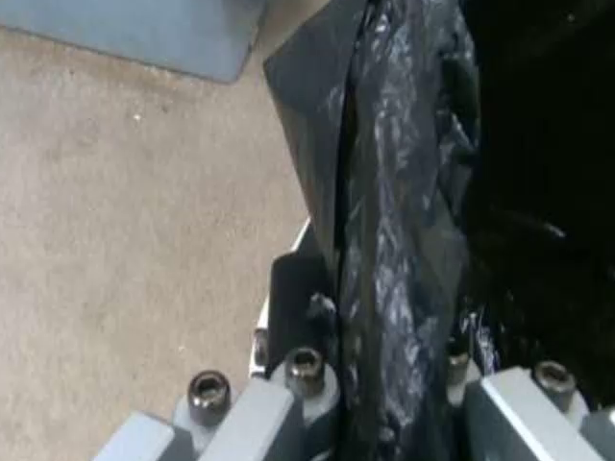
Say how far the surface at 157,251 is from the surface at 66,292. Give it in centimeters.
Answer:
8.7 cm.
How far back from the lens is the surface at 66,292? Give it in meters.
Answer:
0.425 m.
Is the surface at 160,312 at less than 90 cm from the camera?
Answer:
Yes.
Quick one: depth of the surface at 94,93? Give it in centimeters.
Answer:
51.9 cm.
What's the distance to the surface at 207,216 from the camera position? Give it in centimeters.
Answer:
46.0 cm.
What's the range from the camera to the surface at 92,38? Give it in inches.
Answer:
20.7 in.
